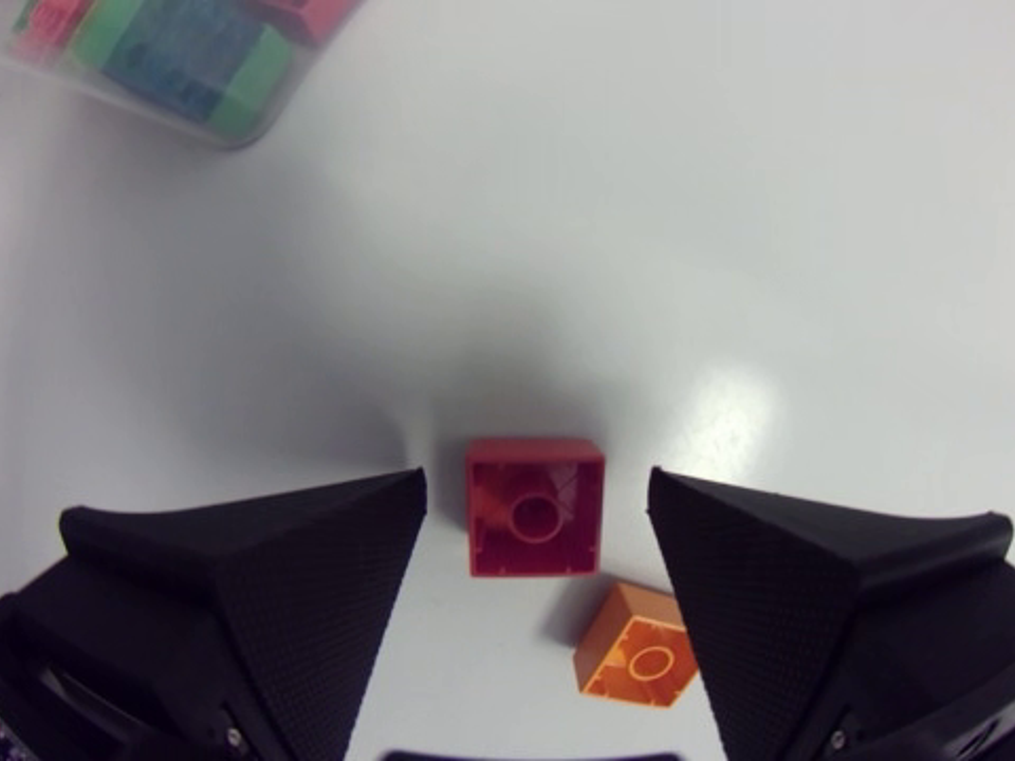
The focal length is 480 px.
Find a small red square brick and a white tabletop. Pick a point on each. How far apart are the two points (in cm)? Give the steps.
Small red square brick: at (533, 518), depth ≈ 11.1 cm
White tabletop: at (734, 252), depth ≈ 13.1 cm
Gap across the image ≈ 9.1 cm
Depth gap = 13.1 − 11.1 = 2.0 cm
Distance = √(gap across the image² + depth gap²) = √(9.1² + 2.0²) = 9.3 cm
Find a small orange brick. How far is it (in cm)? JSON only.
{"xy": [639, 639], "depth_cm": 11.8}
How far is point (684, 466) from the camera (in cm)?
13.4
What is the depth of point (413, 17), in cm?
12.0
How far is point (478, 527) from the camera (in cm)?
11.2
